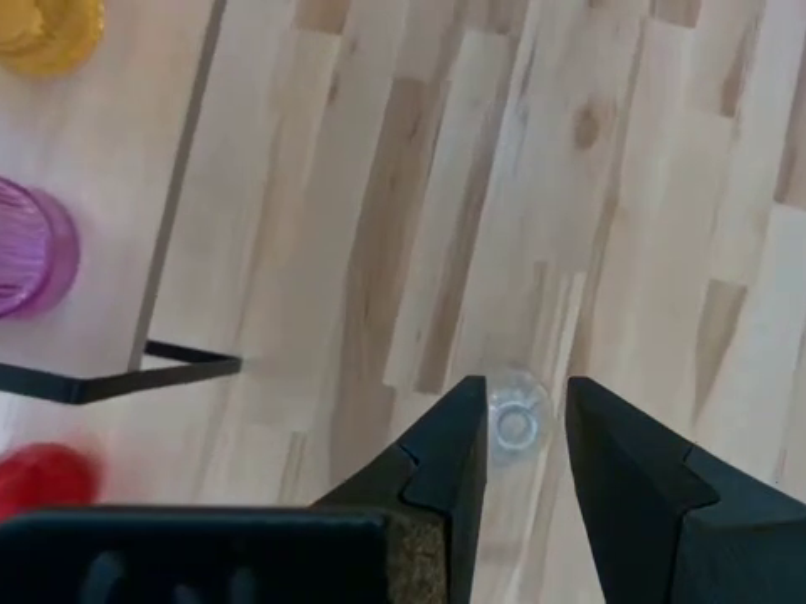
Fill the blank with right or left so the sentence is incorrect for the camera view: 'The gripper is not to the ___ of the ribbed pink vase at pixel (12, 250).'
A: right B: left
A: right

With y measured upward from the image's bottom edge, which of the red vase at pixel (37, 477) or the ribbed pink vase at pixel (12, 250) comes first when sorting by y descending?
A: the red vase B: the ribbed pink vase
B: the ribbed pink vase

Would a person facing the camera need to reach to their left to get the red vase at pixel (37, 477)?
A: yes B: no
B: no

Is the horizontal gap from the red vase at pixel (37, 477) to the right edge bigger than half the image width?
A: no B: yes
B: yes

